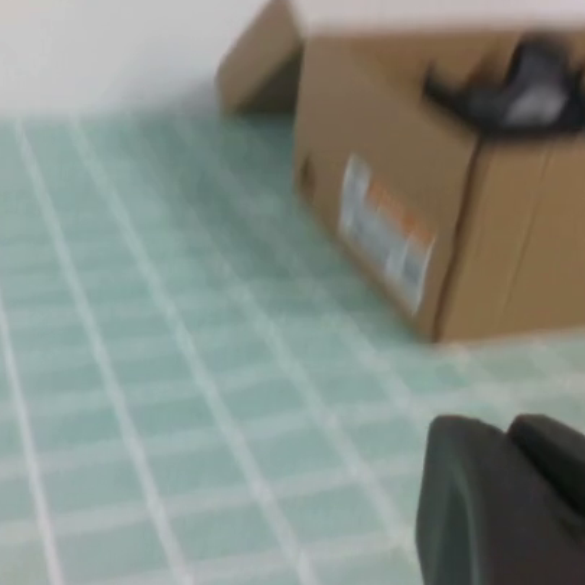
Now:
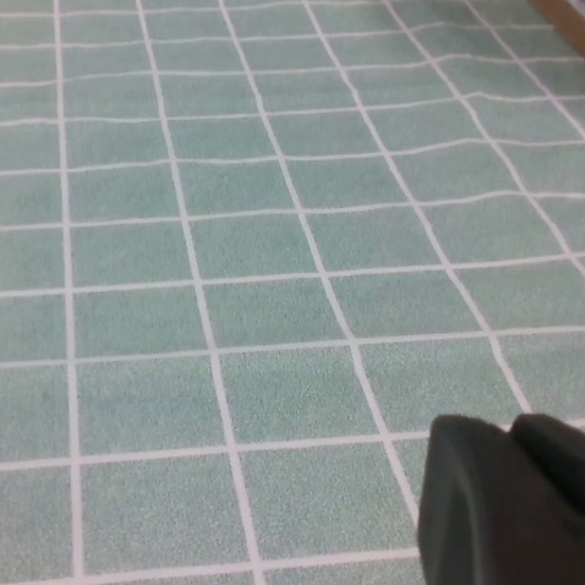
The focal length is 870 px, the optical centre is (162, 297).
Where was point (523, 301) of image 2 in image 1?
[328, 525]
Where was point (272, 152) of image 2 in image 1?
[111, 395]
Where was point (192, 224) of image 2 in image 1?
[42, 477]
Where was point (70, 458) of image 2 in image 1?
out of view
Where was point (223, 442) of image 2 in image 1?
out of view
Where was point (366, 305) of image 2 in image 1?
[197, 545]
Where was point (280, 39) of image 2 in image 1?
[114, 278]
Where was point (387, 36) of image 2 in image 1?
[206, 269]
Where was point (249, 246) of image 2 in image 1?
[94, 495]
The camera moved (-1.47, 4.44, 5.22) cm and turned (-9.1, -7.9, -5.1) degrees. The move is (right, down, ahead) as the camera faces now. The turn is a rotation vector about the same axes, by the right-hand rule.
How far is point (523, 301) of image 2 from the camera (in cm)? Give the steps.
Same point in image 1: (328, 525)
Lens distortion: small
With the camera's turn undone = (328, 525) rotated by (9.1, 7.9, 5.1) degrees = (434, 406)
Disparity in y = 406 - 301 = 105 px
Pixels from centre = 406 - 297 = 109 px
Depth = (focal length × move down - pixels from centre × move ahead) / disparity = (870 × 4.44 - 109 × 5.22) / 105 = (3862.8 - 568.98) / 105 = 3293.82 / 105 = 31.4 cm
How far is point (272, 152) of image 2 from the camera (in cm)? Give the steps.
Same point in image 1: (111, 395)
Lens distortion: small
With the camera's turn undone = (111, 395) rotated by (9.1, 7.9, 5.1) degrees = (229, 257)
Disparity in y = 257 - 152 = 105 px
Pixels from centre = 257 - 297 = -40 px
Depth = (focal length × move down - pixels from centre × move ahead) / disparity = (870 × 4.44 - (-40) × 5.22) / 105 = (3862.8 - (-208.8)) / 105 = 4071.6 / 105 = 38.8 cm
